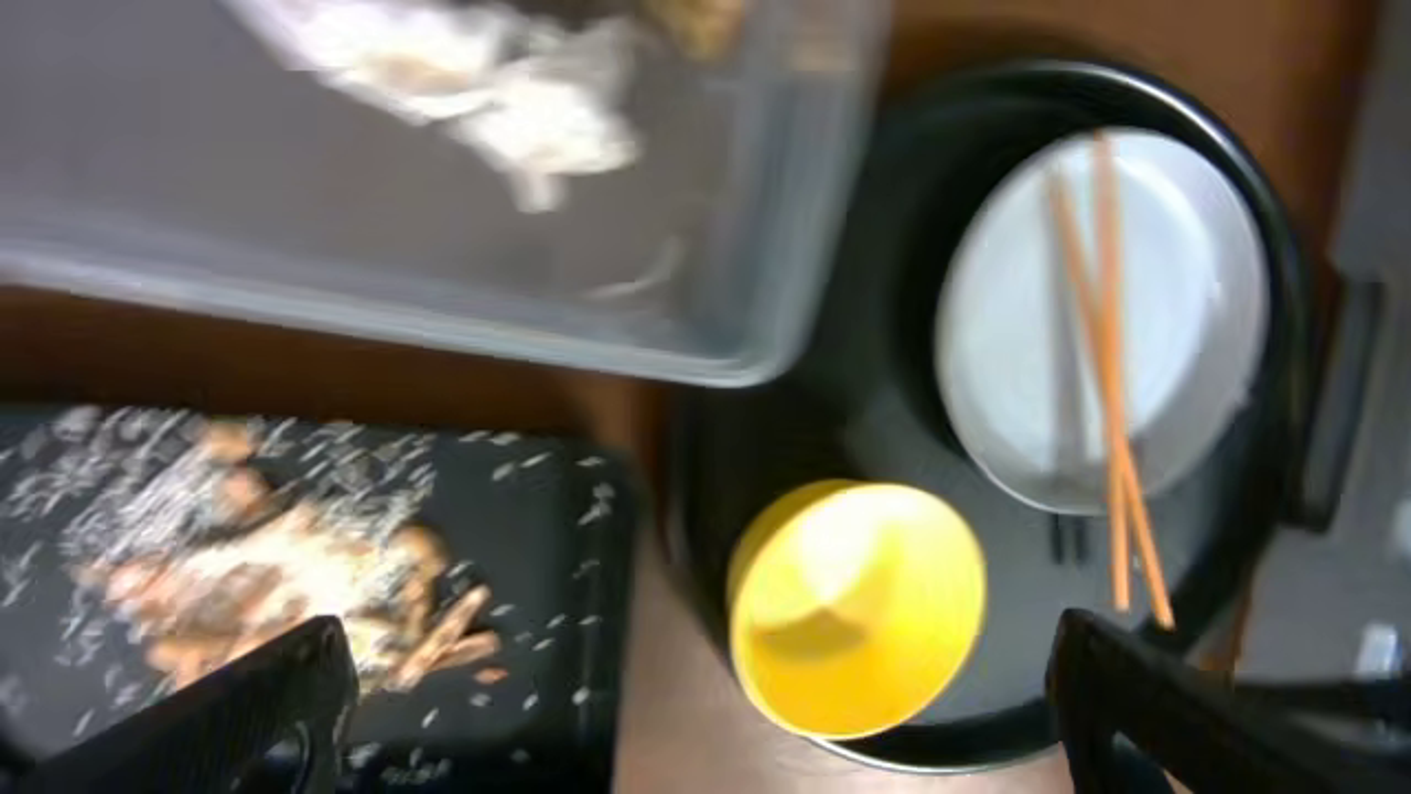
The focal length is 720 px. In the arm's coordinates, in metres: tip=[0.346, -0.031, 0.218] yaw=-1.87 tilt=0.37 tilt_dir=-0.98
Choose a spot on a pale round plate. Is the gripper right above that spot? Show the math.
Pale round plate: at (1004, 351)
Where the gripper would land: (580, 388)
Gap right in the image: about 0.208 m
Gap up in the image: about 0.013 m
Image right, in the arm's axes = (cos(yaw), sin(yaw)) = (cos(-1.87), sin(-1.87)) = (-0.295, -0.956)
Image up, in the arm's axes = (-sin(yaw), cos(yaw)) = (0.956, -0.295)
Move = gap right * image right + gap up * image up = 0.208 * (-0.295, -0.956) + 0.013 * (0.956, -0.295) = (-0.049, -0.203) m
New position = tip + move = (0.346, -0.031) + (-0.049, -0.203) = (0.297, -0.234) m
Distance to move = sqrt((-0.049)^2 + (-0.203)^2) = 0.209 m
Lined up (within 0.02 m)? 0.209 >= 0.02, so no
